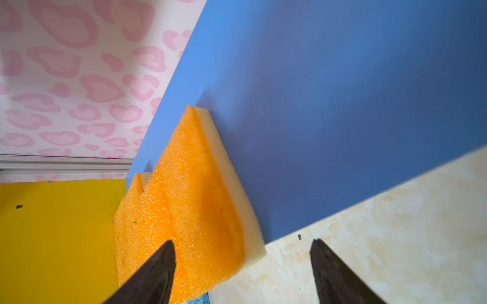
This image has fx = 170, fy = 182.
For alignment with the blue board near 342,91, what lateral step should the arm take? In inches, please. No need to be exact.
2 inches right or so.

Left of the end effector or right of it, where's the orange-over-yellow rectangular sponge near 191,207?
Left!

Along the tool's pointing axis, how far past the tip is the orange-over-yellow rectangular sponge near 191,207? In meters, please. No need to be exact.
0.03 meters from the fingertips.

